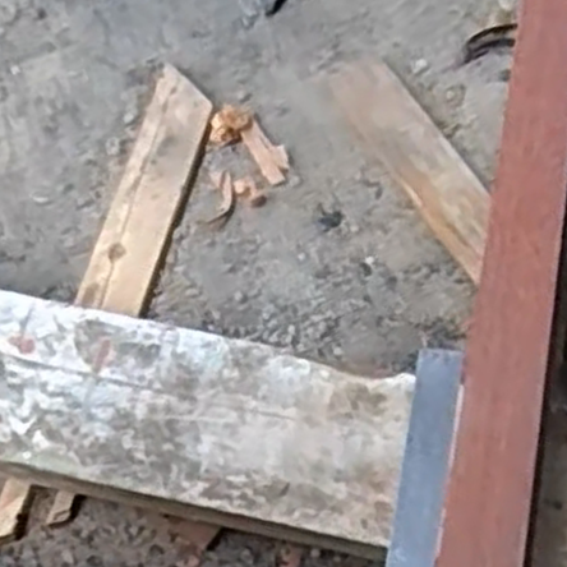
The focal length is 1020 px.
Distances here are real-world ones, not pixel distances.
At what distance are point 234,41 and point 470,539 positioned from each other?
54.7cm

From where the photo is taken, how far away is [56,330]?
0.751m

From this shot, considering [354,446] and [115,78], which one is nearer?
[354,446]

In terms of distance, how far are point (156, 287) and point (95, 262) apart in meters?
0.054

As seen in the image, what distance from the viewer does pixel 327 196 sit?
2.780 ft

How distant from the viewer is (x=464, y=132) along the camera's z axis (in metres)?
0.858

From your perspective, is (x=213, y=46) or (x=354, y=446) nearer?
(x=354, y=446)

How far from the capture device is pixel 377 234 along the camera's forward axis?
82.8 cm

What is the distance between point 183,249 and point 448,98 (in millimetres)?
256

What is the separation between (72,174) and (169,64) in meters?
0.127

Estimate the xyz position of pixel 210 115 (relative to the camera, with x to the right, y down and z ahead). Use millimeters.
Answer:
(-60, -138, 883)

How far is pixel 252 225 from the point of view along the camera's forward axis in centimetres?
84.4

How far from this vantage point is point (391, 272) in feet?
2.667

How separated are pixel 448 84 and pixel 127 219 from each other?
29.2cm

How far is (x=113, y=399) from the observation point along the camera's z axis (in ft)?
2.371

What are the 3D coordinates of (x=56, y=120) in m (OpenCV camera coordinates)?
(-0.192, -0.137, 0.917)

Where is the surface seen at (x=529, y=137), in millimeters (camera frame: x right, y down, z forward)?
(159, -94, 664)

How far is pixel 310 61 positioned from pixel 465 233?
0.218 meters

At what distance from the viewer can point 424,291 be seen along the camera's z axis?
0.803m

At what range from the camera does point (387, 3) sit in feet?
3.061

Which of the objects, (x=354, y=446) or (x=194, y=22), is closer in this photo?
(x=354, y=446)
